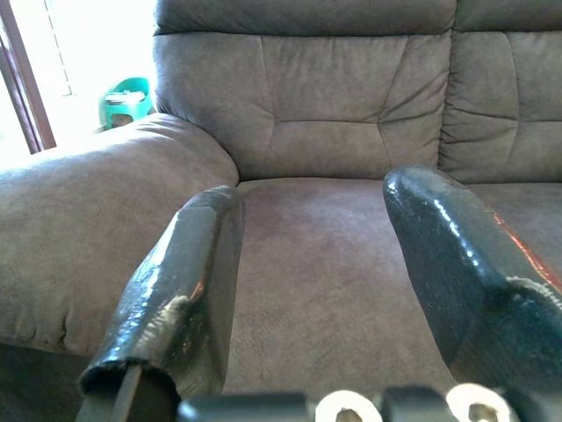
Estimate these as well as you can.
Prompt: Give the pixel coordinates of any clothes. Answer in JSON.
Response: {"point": null}

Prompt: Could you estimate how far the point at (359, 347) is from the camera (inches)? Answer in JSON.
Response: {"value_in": 14.3}

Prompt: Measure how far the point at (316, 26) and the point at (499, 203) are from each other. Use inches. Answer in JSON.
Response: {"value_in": 19.9}

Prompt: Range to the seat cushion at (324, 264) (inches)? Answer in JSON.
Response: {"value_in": 17.6}

